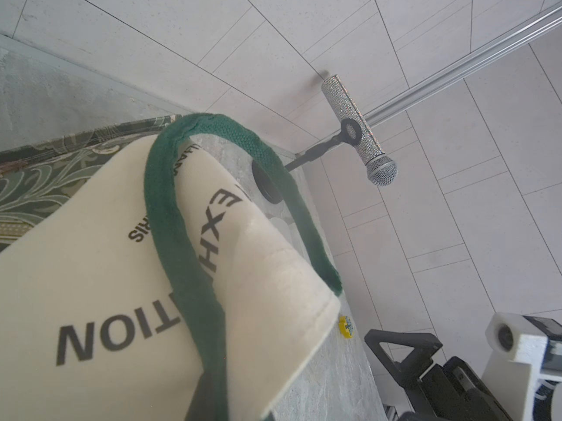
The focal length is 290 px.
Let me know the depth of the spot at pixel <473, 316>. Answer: 79.0 cm.
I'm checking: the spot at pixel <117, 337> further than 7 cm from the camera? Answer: Yes.
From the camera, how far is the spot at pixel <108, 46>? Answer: Approximately 36.2 cm.
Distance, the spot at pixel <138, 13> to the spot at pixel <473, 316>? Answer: Looks like 90.4 cm.
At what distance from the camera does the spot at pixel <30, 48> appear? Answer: Depth: 29.5 cm.
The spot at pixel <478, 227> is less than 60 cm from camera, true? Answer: No.
